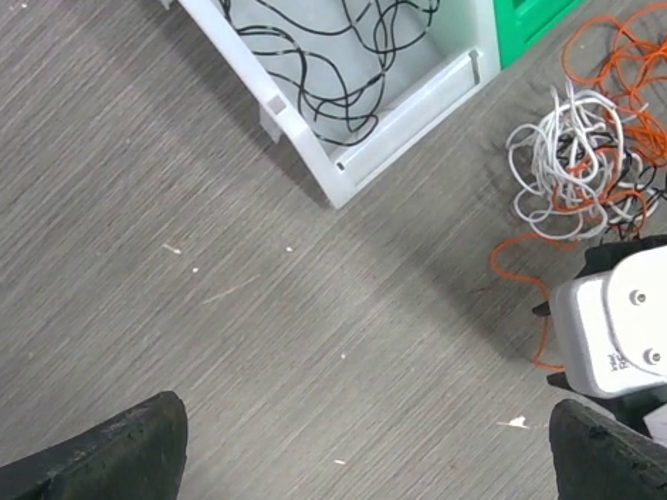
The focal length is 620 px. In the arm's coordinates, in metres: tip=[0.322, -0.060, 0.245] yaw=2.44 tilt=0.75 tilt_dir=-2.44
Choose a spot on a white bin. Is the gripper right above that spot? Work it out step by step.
White bin: at (371, 144)
Where the gripper would land: (313, 310)
Offset right in the picture: about 0.029 m
Offset up in the picture: about 0.091 m
Picture right, in the arm's axes = (cos(yaw), sin(yaw)) = (cos(2.44), sin(2.44)) = (-0.764, 0.645)
Picture up, in the arm's axes = (-sin(yaw), cos(yaw)) = (-0.645, -0.764)
Move = offset right * picture right + offset up * picture up = 0.029 * (-0.764, 0.645) + 0.091 * (-0.645, -0.764) = (-0.081, -0.051) m
New position = tip + move = (0.322, -0.060) + (-0.081, -0.051) = (0.241, -0.111) m
Length of the move = sqrt((-0.081)^2 + (-0.051)^2) = 0.096 m
Lined up (within 0.02 m)? 0.096 >= 0.02, so no
